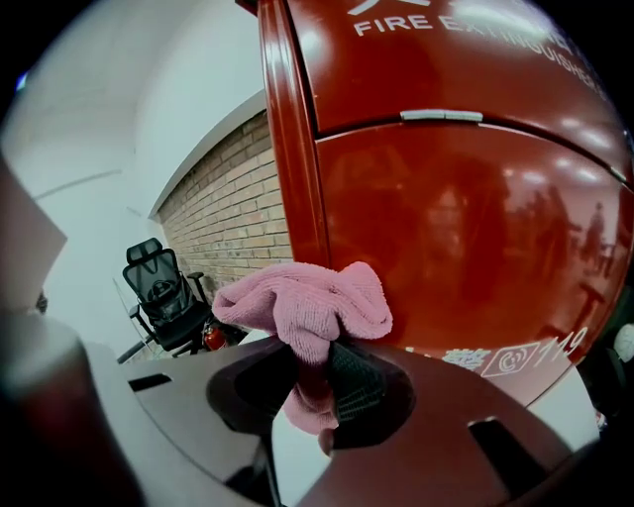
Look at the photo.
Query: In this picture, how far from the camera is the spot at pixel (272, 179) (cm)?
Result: 55.3 cm
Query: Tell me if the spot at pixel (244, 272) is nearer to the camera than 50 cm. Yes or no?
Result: no
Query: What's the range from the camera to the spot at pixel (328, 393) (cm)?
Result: 8.7 cm
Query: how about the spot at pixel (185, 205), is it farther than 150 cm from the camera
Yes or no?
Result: no
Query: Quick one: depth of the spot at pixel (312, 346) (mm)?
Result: 77 mm
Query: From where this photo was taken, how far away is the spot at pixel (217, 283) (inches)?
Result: 42.5 in
